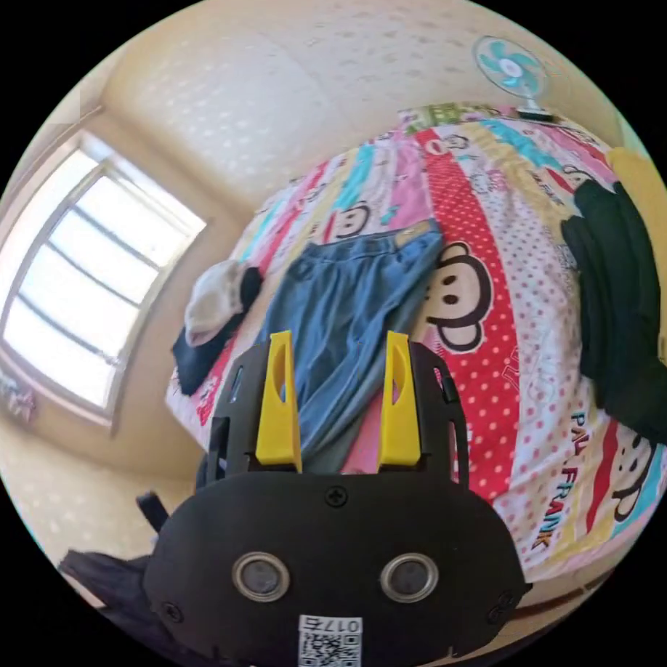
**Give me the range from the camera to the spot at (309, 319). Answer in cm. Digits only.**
44.6

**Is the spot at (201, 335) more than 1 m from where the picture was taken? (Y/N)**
N

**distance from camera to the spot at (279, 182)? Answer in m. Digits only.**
1.402

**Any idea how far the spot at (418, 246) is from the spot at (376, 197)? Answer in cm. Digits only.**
33.5

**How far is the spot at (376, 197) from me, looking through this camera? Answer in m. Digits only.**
0.562

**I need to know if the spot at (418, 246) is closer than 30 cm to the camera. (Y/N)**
N

